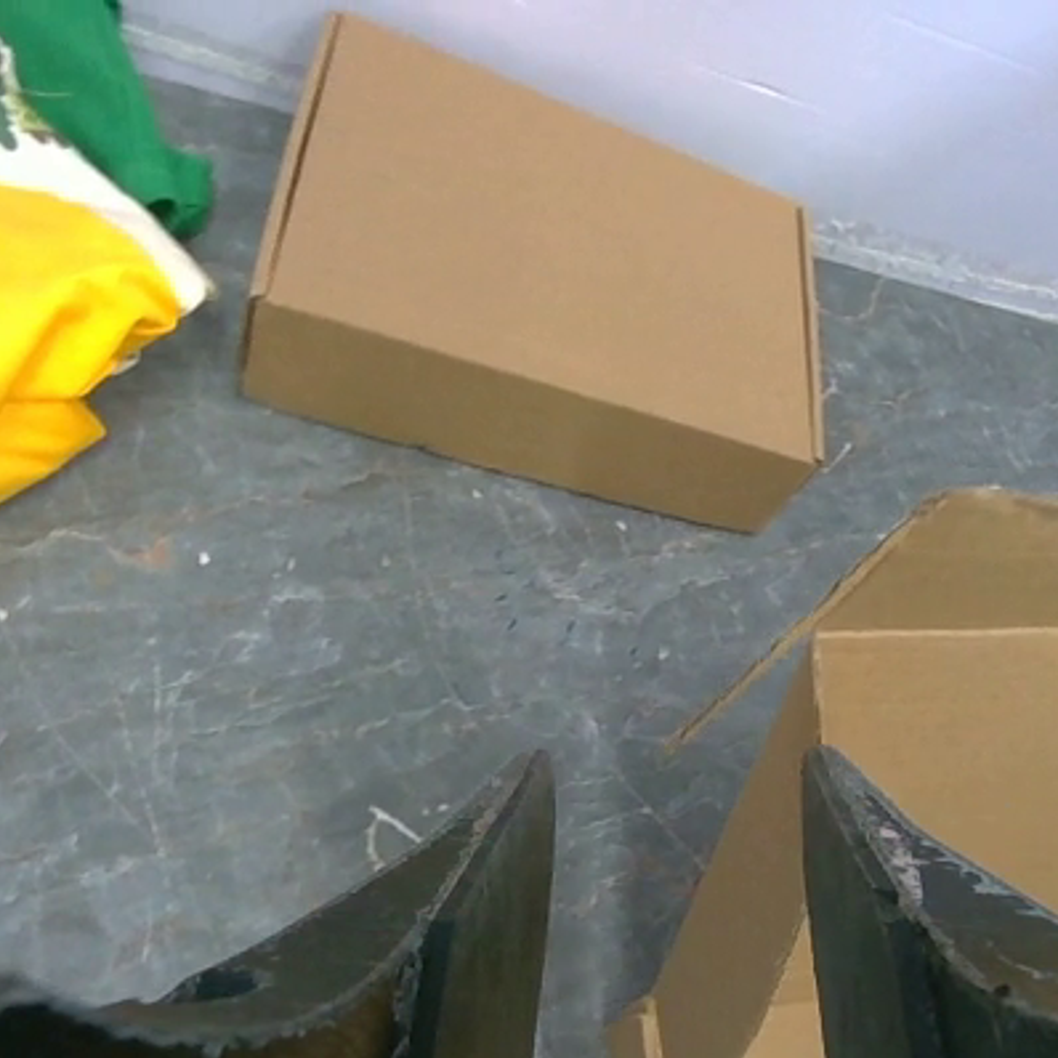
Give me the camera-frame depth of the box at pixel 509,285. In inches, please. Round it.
18 in.
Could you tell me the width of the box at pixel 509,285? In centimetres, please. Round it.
26 cm.
